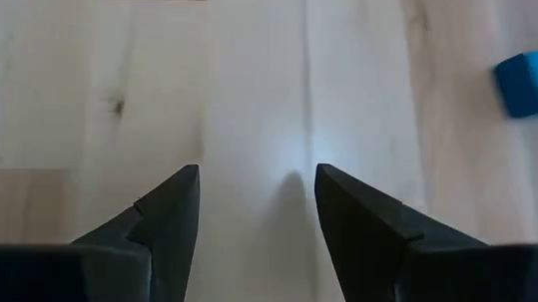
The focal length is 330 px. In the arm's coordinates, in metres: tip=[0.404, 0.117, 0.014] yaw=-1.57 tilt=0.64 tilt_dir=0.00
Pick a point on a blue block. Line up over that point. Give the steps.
Blue block: pixel (515, 72)
Spot straight below the gripper: (252, 184)
Offset right in the image ≈ 0.106 m
Offset up in the image ≈ 0.044 m
Image right, in the arm's axes = (cos(yaw), sin(yaw)) = (cos(-1.57), sin(-1.57)) = (0.001, -1.000)
Image up, in the arm's axes = (-sin(yaw), cos(yaw)) = (1.000, 0.001)
Move = offset right · image right + offset up · image up = 0.106 · (0.001, -1.000) + 0.044 · (1.000, 0.001) = (0.044, -0.106) m
Goal = tip + move = (0.404, 0.117) + (0.044, -0.106) = (0.448, 0.011) m
Distance to move = √(0.044² + (-0.106)²) = 0.115 m
Lined up before the move (within 0.02 m)? 0.115 ≥ 0.02, so no
